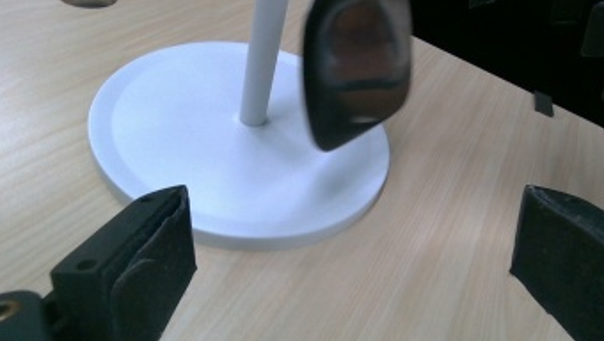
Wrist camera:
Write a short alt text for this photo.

Round white stand base on a wooden table

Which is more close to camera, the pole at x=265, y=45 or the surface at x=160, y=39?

The pole at x=265, y=45.

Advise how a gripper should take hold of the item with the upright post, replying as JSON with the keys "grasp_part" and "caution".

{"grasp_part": "the slim upright post", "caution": "keep it upright and avoid bumping the dark glossy object in front of it"}

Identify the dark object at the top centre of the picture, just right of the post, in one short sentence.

It is a blurry, glossy dark brown object with a rounded shape and a black edge.

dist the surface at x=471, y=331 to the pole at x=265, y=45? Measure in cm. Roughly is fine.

20cm.

